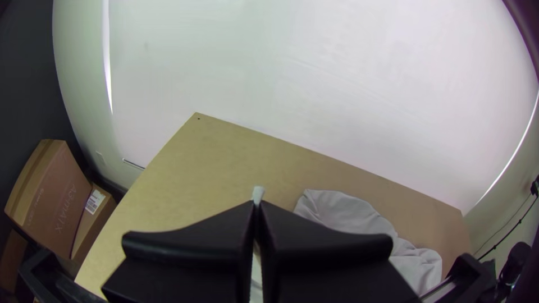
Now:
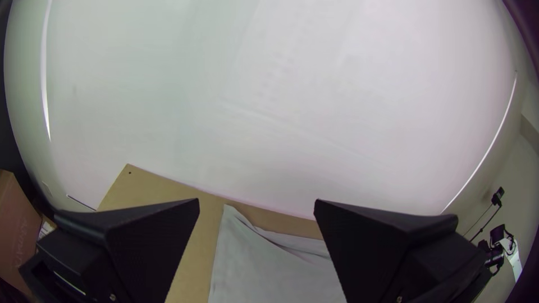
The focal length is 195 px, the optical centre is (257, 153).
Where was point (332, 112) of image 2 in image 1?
[381, 60]
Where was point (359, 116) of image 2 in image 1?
[405, 65]
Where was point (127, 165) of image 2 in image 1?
[196, 113]
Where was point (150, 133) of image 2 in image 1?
[221, 80]
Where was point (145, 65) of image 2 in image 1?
[219, 21]
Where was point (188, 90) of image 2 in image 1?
[259, 40]
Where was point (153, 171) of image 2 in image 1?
[221, 119]
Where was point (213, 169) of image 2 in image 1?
[279, 113]
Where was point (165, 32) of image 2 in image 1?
out of view
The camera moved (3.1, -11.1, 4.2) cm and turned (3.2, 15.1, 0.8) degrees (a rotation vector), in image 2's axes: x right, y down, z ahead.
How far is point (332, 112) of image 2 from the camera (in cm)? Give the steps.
In image 1: (381, 60)
Lens distortion: too large to triangulate
Depth ~ 36.9 cm
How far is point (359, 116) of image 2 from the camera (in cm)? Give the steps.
In image 1: (405, 65)
Lens distortion: too large to triangulate
Depth ~ 37.3 cm
